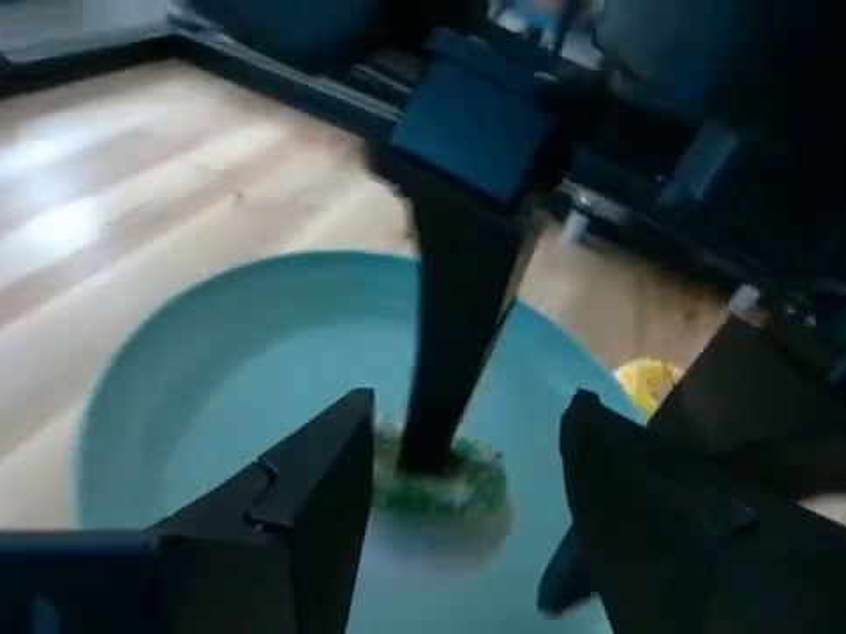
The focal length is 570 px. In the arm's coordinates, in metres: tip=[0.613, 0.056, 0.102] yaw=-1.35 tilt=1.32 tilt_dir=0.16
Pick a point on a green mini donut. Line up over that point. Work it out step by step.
Green mini donut: at (450, 492)
Spot straight below the gripper: (389, 623)
Offset right in the picture ~ 0.002 m
Offset up in the picture ~ 0.004 m
Picture right, in the arm's axes = (cos(yaw), sin(yaw)) = (cos(-1.35), sin(-1.35)) = (0.219, -0.976)
Picture up, in the arm's axes = (-sin(yaw), cos(yaw)) = (0.976, 0.219)
Move = offset right * picture right + offset up * picture up = 0.002 * (0.219, -0.976) + 0.004 * (0.976, 0.219) = (0.004, -0.001) m
Goal = tip + move = (0.613, 0.056) + (0.004, -0.001) = (0.617, 0.055) m
Length of the move = sqrt(0.004**2 + (-0.001)**2) = 0.004 m
Lined up already (within 0.02 m)? 0.004 < 0.02, so yes
